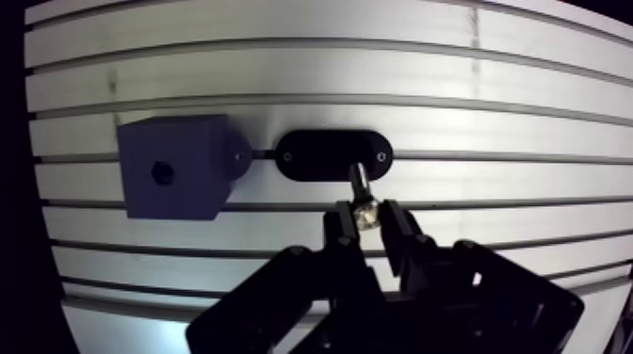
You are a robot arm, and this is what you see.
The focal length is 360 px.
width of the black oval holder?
approximately 1.8 inches
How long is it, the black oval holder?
approximately 4.6 inches
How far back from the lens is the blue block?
approximately 10.1 inches
